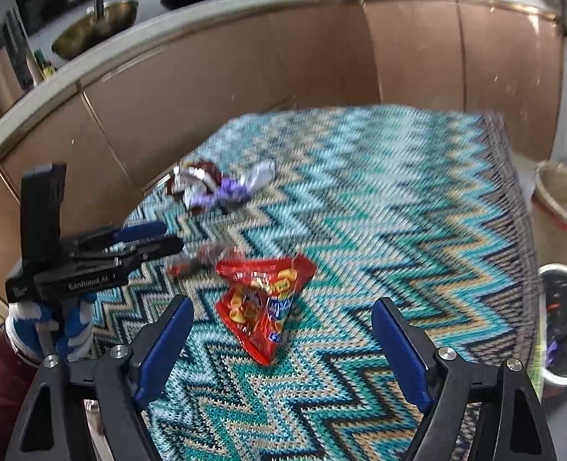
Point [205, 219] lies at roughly 34.2cm from the camera.
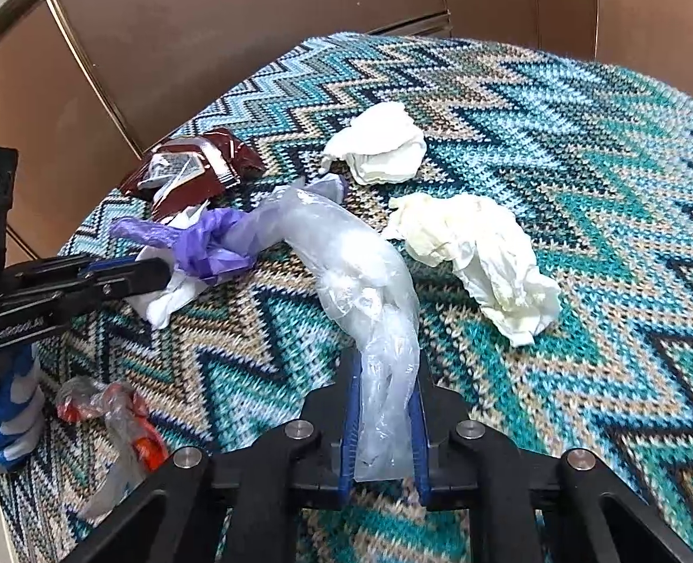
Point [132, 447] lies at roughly 11.8cm from the camera.
